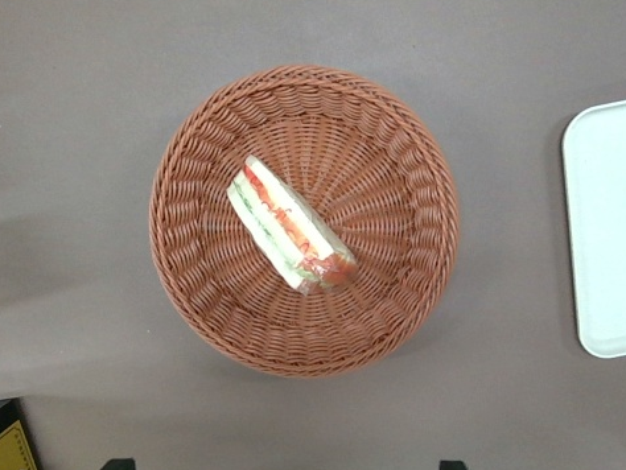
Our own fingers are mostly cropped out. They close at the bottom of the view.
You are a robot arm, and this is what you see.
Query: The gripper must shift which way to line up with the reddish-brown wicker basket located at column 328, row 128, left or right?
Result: right
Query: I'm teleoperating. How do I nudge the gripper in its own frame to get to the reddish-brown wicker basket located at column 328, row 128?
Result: Right: 13 mm, up: 165 mm and forward: 370 mm
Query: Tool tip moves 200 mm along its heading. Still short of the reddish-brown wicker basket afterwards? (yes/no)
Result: Yes
